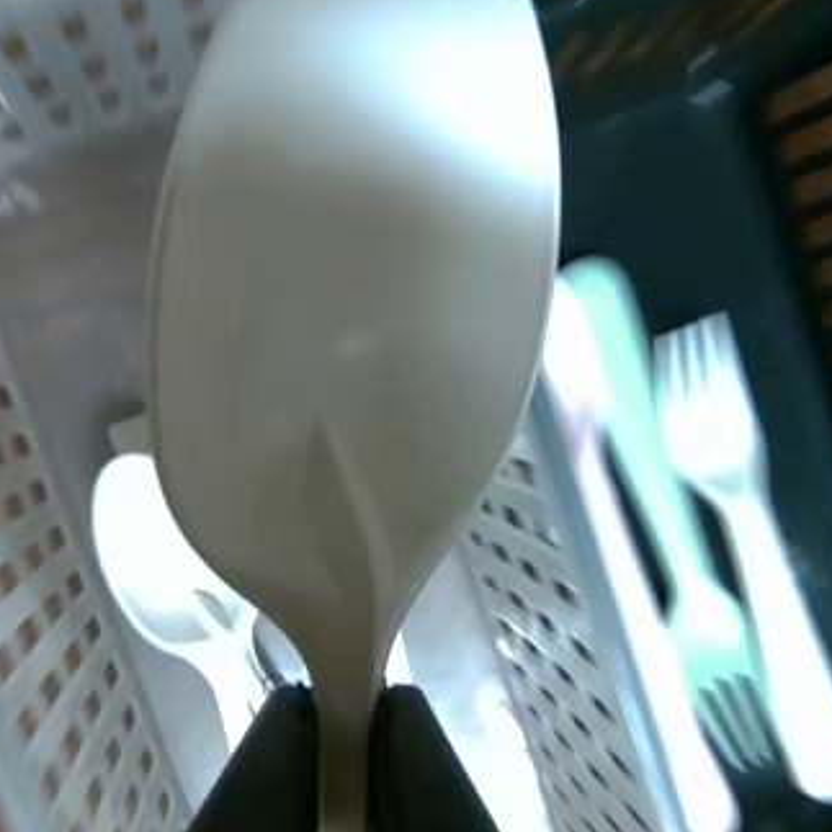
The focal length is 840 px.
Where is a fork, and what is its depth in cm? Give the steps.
Position in the image: (707, 410)
Opposite edges: (681, 331), (829, 803)
Span in the image = sqrt((829 - 681)^2 + (803 - 331)^2) = 495 px
Real span ≈ 16.1 cm
Distance = focal length * real span / span in the image = 840 * 16.1 / 495 = 27.3 cm
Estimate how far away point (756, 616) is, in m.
0.260
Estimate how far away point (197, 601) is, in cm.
23.5
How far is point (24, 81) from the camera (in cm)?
19.1
